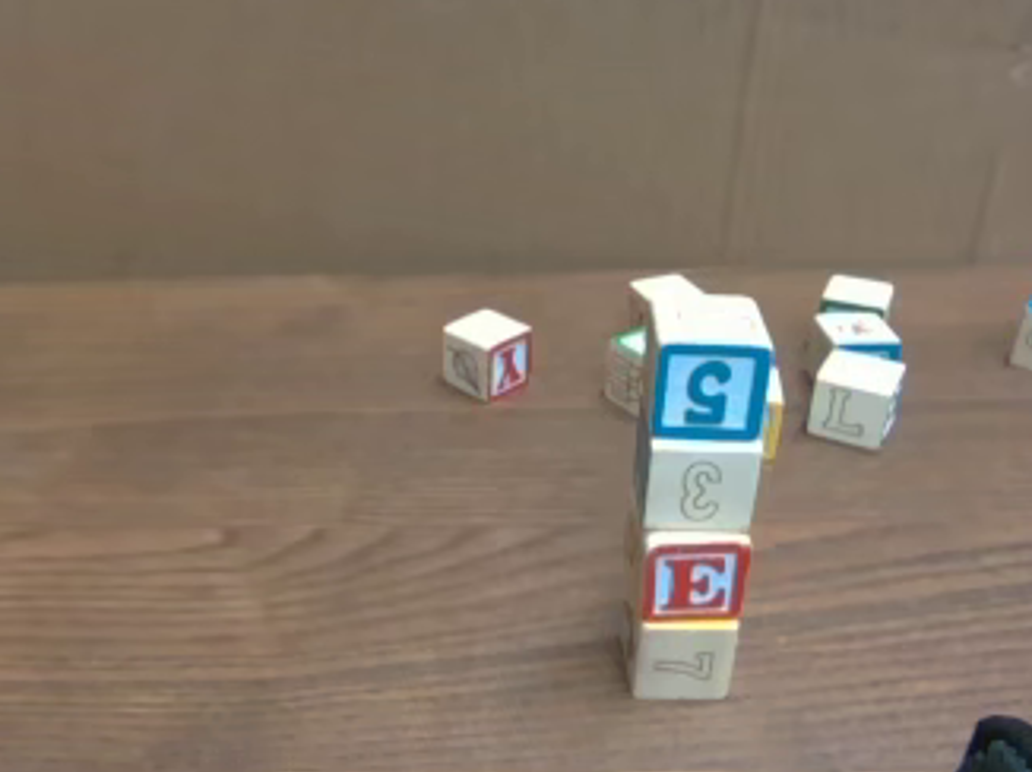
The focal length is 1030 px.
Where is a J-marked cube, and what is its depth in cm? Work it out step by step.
Pixel: (482, 340)
Opposite edges: (487, 311), (487, 400)
Apparent size = 400 - 311 = 89 px
Real size ≈ 4.2 cm
Distance = focal length × real size / apparent size = 1030 × 4.2 / 89 = 48.6 cm
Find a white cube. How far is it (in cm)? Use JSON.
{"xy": [856, 295], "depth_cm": 49.7}
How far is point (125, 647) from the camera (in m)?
0.35
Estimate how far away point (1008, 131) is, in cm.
57.1
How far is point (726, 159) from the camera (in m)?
0.59
